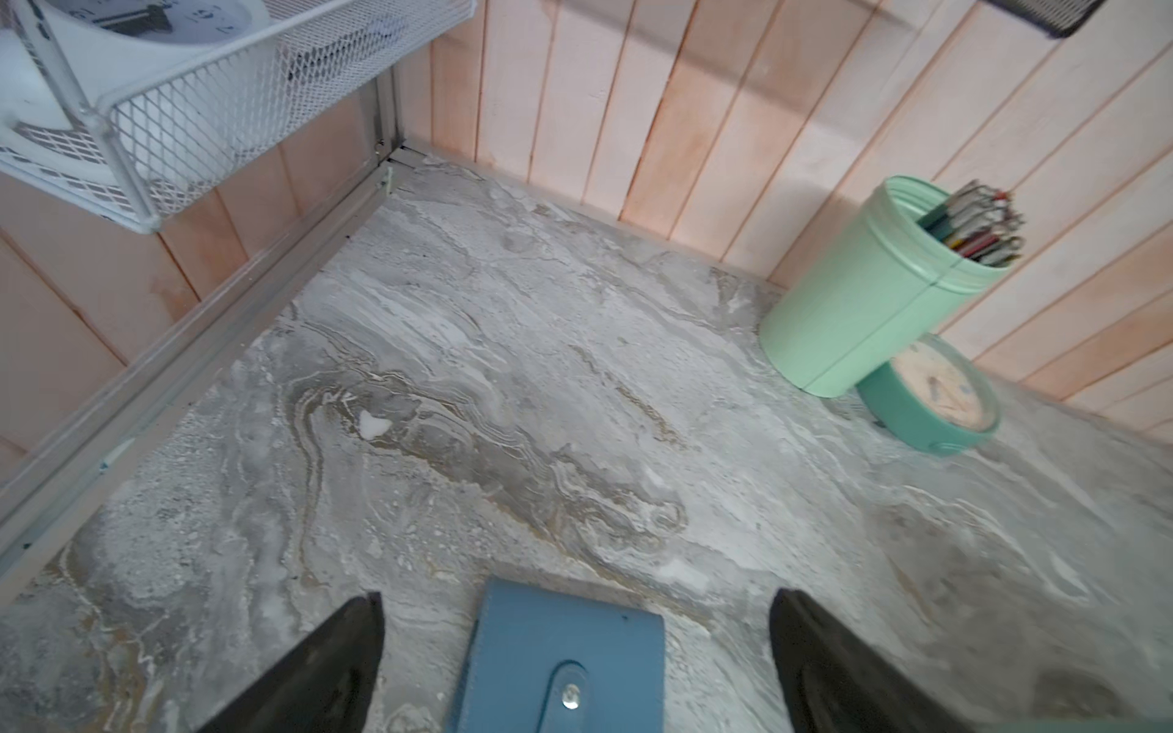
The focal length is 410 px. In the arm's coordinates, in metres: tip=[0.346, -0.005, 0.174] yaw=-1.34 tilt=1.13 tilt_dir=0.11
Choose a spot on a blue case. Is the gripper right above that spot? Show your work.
Blue case: pixel (559, 654)
Spot straight below the gripper: (504, 661)
Error right in the image ≈ 0.029 m
Error up in the image ≈ 0.004 m
Image right, in the arm's axes = (cos(yaw), sin(yaw)) = (cos(-1.34), sin(-1.34)) = (0.229, -0.973)
Image up, in the arm's axes = (-sin(yaw), cos(yaw)) = (0.973, 0.229)
Move = error right × image right + error up × image up = 0.029 × (0.229, -0.973) + 0.004 × (0.973, 0.229) = (0.011, -0.027) m
Target = tip + move = (0.346, -0.005) + (0.011, -0.027) = (0.357, -0.032) m
Distance to move = √(0.011² + (-0.027)²) = 0.029 m
Lined up (within 0.02 m)? 0.029 ≥ 0.02, so no
